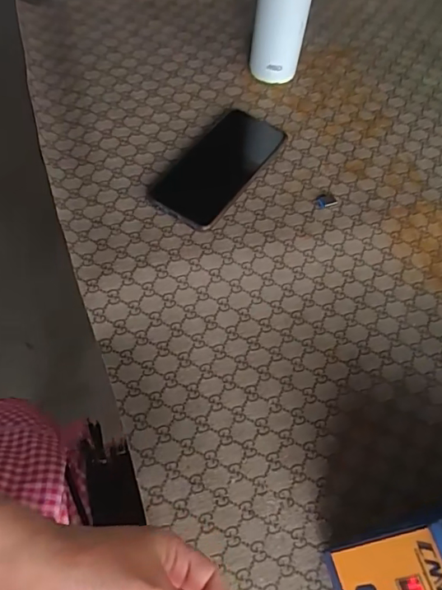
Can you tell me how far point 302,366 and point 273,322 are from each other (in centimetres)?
4.8

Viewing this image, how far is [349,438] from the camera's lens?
0.432m

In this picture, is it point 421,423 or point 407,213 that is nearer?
point 421,423

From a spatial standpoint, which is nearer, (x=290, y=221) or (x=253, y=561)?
(x=253, y=561)

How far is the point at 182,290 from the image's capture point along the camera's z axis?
0.481 metres

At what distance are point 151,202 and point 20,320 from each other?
0.879 metres

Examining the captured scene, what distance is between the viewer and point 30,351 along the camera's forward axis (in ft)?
4.173

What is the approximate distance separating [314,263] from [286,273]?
32 mm

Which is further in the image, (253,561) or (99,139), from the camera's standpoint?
(99,139)

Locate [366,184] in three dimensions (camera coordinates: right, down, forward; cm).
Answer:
(16.0, -12.2, 55.3)

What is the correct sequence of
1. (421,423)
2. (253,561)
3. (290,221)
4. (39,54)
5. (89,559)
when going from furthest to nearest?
1. (39,54)
2. (290,221)
3. (421,423)
4. (253,561)
5. (89,559)

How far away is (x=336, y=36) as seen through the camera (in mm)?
688

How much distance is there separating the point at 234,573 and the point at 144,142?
1.434 feet

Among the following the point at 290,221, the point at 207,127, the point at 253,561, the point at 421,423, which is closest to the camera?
the point at 253,561

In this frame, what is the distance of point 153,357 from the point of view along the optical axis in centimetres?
45.6

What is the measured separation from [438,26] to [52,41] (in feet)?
1.747

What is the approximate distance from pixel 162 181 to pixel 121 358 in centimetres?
19.7

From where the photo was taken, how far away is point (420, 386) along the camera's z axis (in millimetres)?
456

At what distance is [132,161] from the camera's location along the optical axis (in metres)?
0.559

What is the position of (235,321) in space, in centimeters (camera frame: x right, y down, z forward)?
(1.4, 2.4, 47.6)

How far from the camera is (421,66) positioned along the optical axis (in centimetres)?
66.0

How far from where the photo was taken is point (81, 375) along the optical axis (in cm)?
127.5

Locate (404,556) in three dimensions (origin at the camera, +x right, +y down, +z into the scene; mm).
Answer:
(117, 166, 330)
